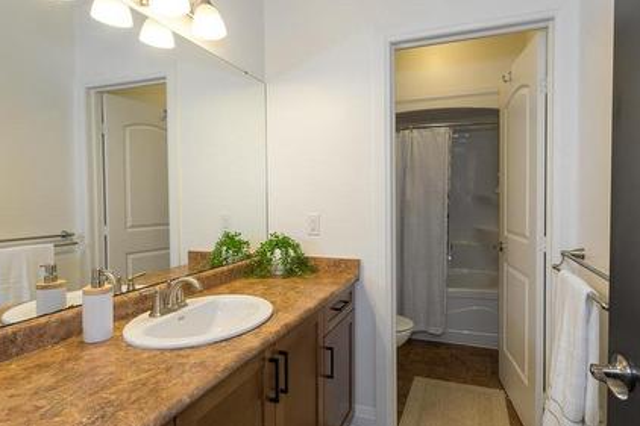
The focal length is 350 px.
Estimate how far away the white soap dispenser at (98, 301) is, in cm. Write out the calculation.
Endpoints: (98, 268), (97, 343)
Real size ~ 20.9 cm
Size in the image = sqrt((98 - 97)**2 + (343 - 268)**2) = 75 px
Distance from the camera = focal length * real size / size in the image = 350 * 20.9 / 75 = 97.5 cm
